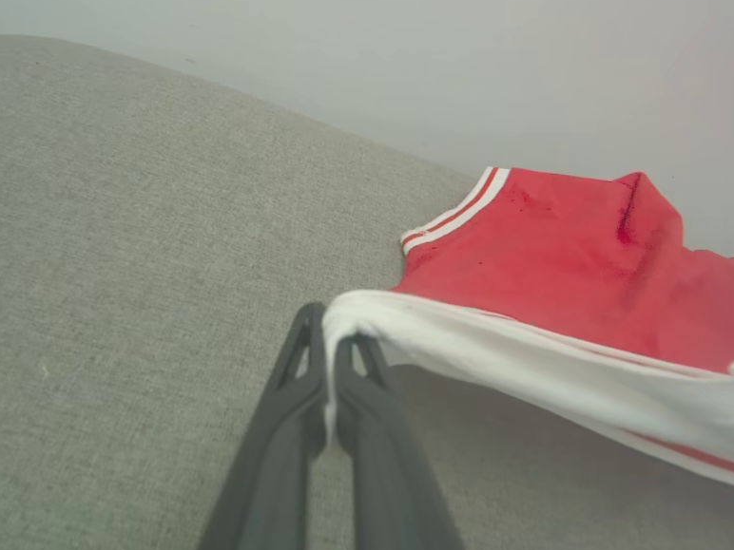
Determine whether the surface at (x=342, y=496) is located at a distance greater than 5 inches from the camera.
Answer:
yes
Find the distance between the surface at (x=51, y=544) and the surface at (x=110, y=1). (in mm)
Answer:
roughly 540 millimeters
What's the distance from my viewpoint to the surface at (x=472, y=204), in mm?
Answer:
roughly 303 millimeters
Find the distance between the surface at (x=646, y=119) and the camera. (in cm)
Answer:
roughly 49.2 centimeters
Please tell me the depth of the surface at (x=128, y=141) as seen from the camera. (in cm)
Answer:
roughly 26.5 centimeters
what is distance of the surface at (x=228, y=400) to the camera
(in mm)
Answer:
roughly 174 millimeters
